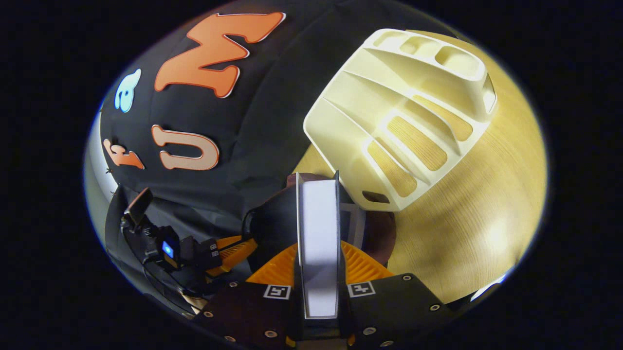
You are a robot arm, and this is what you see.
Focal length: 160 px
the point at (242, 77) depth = 31.3 cm
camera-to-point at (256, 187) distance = 77.7 cm
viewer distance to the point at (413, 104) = 27.0 cm
